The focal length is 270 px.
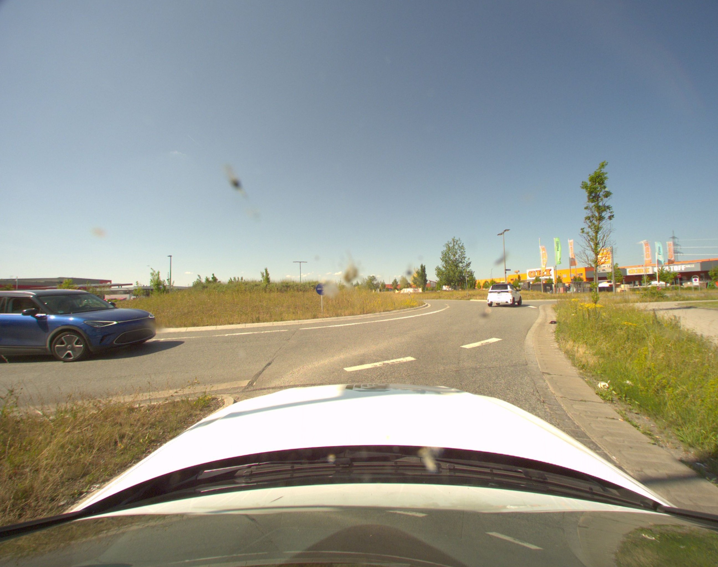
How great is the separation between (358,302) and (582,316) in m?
10.6

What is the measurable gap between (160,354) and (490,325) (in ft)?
31.1

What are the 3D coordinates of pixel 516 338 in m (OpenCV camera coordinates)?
(3.89, 1.43, 6.85)

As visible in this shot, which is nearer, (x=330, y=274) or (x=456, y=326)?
(x=456, y=326)

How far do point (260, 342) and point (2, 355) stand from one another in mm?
5426

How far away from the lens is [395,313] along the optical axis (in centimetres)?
1355

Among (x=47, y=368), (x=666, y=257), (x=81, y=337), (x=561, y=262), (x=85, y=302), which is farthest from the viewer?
(x=666, y=257)

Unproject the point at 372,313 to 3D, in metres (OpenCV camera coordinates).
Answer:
(0.40, 1.52, 13.20)

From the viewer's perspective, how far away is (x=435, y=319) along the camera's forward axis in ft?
36.7

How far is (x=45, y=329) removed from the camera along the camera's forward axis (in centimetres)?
587

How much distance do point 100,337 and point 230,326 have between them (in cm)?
398

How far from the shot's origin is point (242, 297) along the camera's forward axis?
588 inches

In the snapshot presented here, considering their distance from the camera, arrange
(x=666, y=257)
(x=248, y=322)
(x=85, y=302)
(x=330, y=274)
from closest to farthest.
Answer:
(x=85, y=302), (x=248, y=322), (x=330, y=274), (x=666, y=257)

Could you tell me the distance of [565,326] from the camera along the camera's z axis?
812 centimetres

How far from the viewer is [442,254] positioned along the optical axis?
52687mm

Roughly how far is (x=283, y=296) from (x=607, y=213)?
54.1 ft

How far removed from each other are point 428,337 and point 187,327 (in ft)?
28.6

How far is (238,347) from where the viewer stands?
22.3ft

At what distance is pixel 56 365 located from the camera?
5602 millimetres

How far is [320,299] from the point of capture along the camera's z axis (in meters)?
16.3

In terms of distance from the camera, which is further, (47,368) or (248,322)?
(248,322)

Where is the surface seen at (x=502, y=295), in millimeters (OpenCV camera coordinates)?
(8438, 830, 16342)

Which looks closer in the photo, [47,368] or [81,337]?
[47,368]
